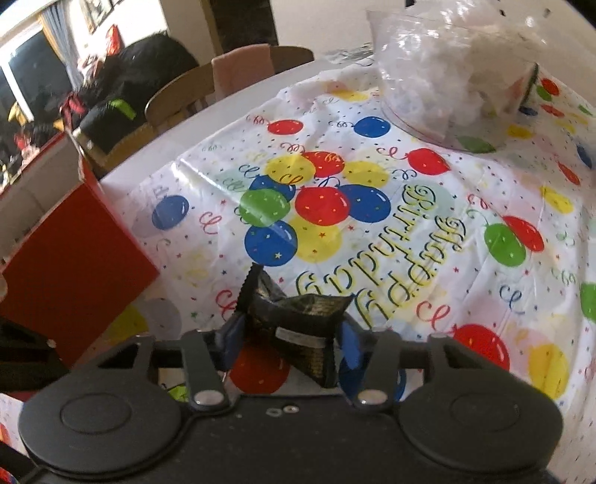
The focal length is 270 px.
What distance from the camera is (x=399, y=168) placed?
244 mm

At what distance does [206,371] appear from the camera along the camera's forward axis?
0.07 metres

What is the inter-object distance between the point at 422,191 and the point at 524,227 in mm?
104

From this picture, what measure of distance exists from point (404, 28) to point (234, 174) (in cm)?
24.8

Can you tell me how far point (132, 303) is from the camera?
0.671ft

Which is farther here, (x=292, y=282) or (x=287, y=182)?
(x=287, y=182)

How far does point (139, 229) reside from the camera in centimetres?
25.7

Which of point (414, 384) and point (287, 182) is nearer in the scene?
point (414, 384)

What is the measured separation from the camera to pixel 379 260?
0.19 m

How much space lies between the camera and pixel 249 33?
91.32 inches

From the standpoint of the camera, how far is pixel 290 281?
7.64 inches

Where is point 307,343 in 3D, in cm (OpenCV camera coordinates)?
(0.7, 4.2, 12.5)

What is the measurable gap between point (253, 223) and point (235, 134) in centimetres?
16.6

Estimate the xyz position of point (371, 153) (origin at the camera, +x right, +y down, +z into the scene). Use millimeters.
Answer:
(82, -102, 264)

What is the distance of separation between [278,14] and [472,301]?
3.748ft

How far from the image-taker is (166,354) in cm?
8.2

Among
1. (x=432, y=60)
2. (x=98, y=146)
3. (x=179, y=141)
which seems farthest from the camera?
(x=98, y=146)
